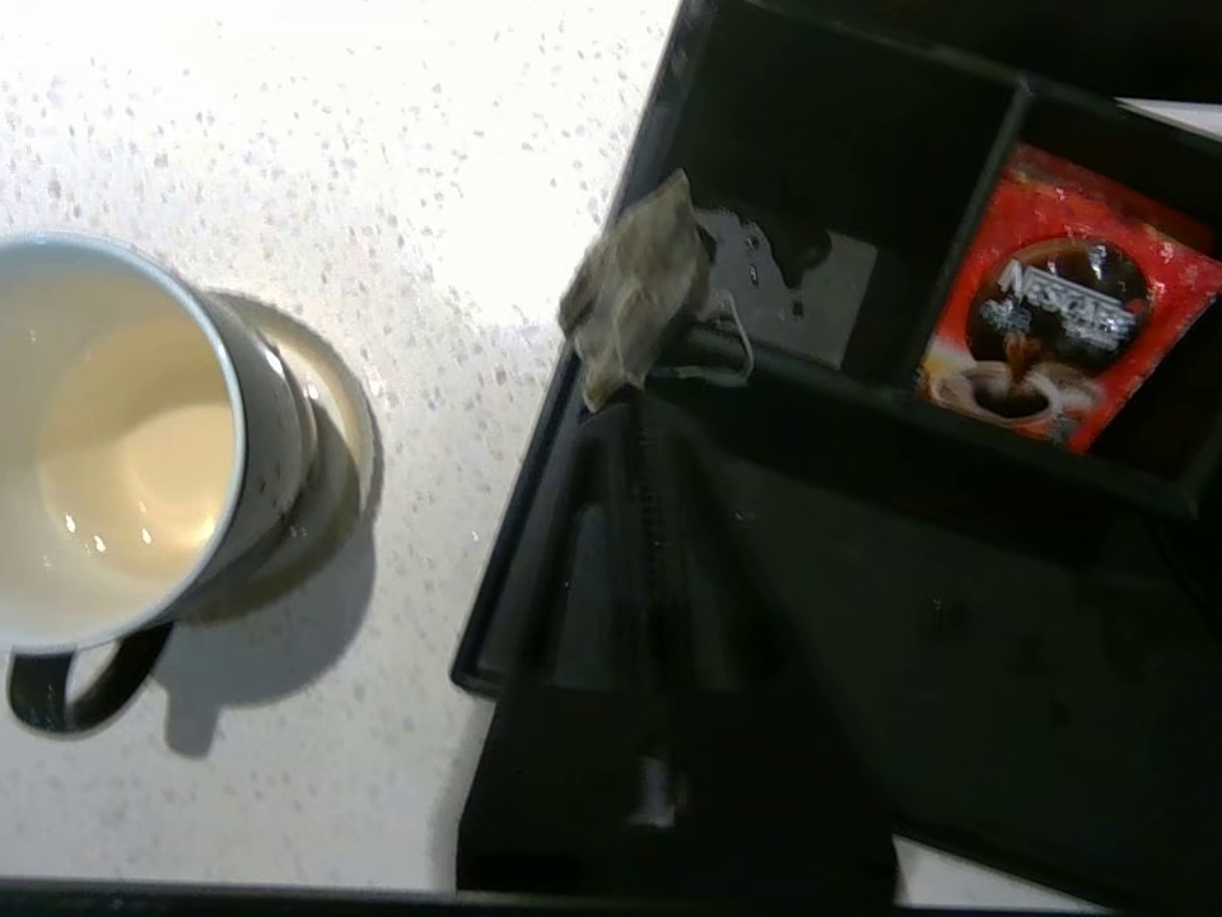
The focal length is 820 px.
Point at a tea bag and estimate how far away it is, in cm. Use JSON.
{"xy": [635, 297], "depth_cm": 18.2}
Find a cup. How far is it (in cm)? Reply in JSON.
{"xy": [82, 424], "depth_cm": 23.8}
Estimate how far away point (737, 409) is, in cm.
25.6
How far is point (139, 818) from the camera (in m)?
0.27
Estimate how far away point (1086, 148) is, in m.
0.20
